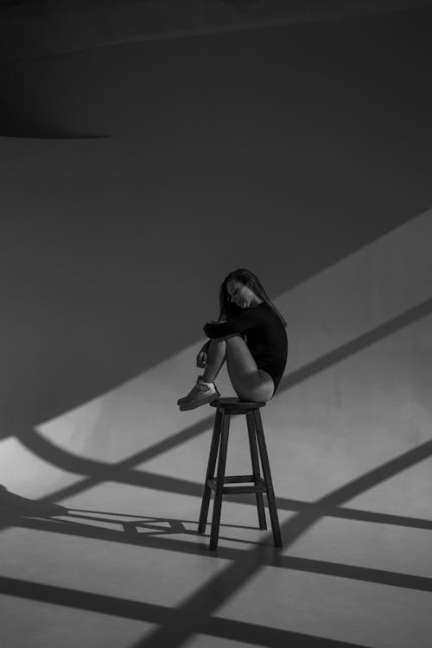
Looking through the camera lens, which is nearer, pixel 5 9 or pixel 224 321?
pixel 224 321

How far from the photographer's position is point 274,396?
487 centimetres

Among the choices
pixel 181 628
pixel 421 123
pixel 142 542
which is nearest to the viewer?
pixel 181 628

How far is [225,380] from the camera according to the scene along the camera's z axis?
16.4 ft

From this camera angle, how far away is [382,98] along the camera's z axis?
4676 millimetres

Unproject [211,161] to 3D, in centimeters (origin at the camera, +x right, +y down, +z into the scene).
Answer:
(-3, -107, 499)

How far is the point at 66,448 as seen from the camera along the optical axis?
5.08 m

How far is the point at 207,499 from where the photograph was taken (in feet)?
13.1

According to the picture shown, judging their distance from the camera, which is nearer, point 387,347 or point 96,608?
point 96,608

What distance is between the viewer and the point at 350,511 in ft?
14.6

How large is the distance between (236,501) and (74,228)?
6.99ft

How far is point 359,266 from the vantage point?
15.5 ft

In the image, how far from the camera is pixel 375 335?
470cm

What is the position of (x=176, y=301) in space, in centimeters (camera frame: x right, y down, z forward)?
(-26, -15, 505)

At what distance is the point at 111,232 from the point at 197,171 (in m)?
0.72

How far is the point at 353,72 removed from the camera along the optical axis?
472 cm

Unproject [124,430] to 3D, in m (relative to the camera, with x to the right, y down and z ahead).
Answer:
(-0.61, 0.72, 5.08)

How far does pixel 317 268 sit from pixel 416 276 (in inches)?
24.1

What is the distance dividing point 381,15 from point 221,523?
10.5 ft

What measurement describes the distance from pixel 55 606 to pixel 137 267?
2642mm

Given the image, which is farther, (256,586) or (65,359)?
(65,359)

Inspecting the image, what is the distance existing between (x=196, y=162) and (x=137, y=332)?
1.19m

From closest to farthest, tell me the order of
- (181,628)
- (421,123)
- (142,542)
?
(181,628) → (142,542) → (421,123)
